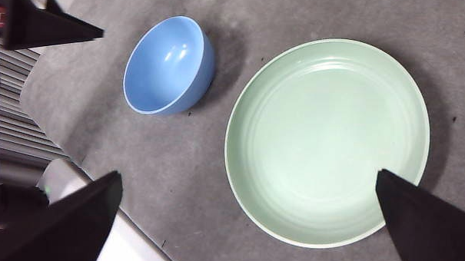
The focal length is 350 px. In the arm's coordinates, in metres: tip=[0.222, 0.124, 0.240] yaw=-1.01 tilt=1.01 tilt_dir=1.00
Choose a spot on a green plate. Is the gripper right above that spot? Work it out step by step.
Green plate: pixel (332, 113)
Spot straight below the gripper: (395, 244)
Gap right in the image ≈ -0.036 m
Gap up in the image ≈ 0.122 m
Image right, in the arm's axes = (cos(yaw), sin(yaw)) = (cos(-1.01), sin(-1.01)) = (0.532, -0.847)
Image up, in the arm's axes = (-sin(yaw), cos(yaw)) = (0.847, 0.532)
Move = gap right × image right + gap up × image up = -0.036 × (0.532, -0.847) + 0.122 × (0.847, 0.532) = (0.084, 0.095) m
New position = tip + move = (0.222, 0.124) + (0.084, 0.095) = (0.306, 0.219) m
Length of the move = √(0.084² + 0.095²) = 0.127 m
Lined up (within 0.02 m)? 0.127 ≥ 0.02, so no
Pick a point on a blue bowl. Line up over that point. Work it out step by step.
Blue bowl: pixel (170, 68)
Spot straight below the gripper: (395, 244)
Gap right in the image ≈ -0.258 m
Gap up in the image ≈ 0.242 m
Image right, in the arm's axes = (cos(yaw), sin(yaw)) = (cos(-1.01), sin(-1.01)) = (0.532, -0.847)
Image up, in the arm's axes = (-sin(yaw), cos(yaw)) = (0.847, 0.532)
Move = gap right × image right + gap up × image up = -0.258 × (0.532, -0.847) + 0.242 × (0.847, 0.532) = (0.068, 0.347) m
New position = tip + move = (0.222, 0.124) + (0.068, 0.347) = (0.290, 0.471) m
Length of the move = √(0.068² + 0.347²) = 0.354 m
Lined up before moving (within 0.02 m)? 0.354 ≥ 0.02, so no
